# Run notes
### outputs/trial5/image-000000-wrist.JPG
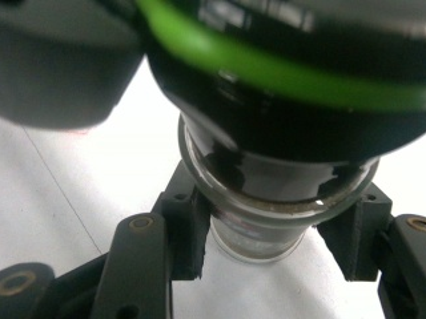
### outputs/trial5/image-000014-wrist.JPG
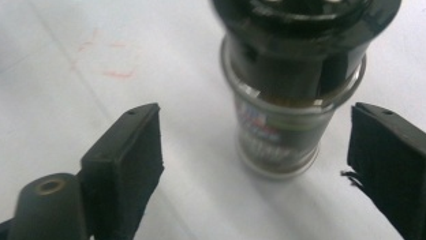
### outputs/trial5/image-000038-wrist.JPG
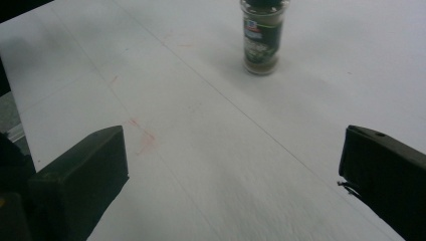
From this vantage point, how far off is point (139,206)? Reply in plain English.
That's 189 mm.
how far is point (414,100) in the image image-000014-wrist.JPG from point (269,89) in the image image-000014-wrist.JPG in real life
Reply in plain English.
Around 124 mm, point to point.
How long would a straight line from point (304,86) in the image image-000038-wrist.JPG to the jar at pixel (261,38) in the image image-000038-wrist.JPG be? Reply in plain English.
Straight line: 71 mm.
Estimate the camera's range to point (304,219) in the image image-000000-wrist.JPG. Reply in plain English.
It's about 49 mm away.
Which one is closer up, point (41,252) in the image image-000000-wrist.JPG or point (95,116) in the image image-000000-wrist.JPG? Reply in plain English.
Point (95,116) in the image image-000000-wrist.JPG is closer to the camera.
